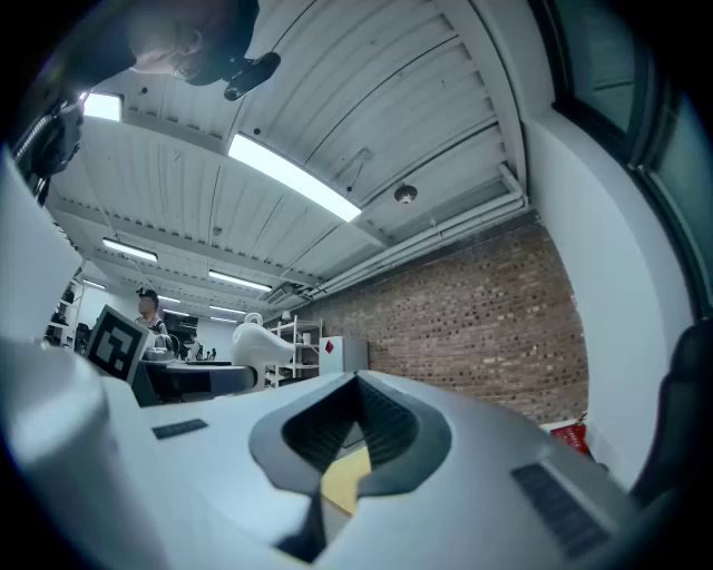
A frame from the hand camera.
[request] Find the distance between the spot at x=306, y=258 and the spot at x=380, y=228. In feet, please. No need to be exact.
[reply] 4 ft
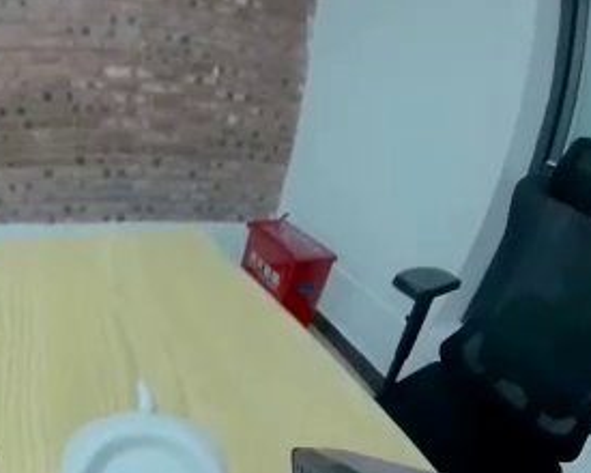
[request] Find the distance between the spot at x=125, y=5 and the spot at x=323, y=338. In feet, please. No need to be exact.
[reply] 6 ft
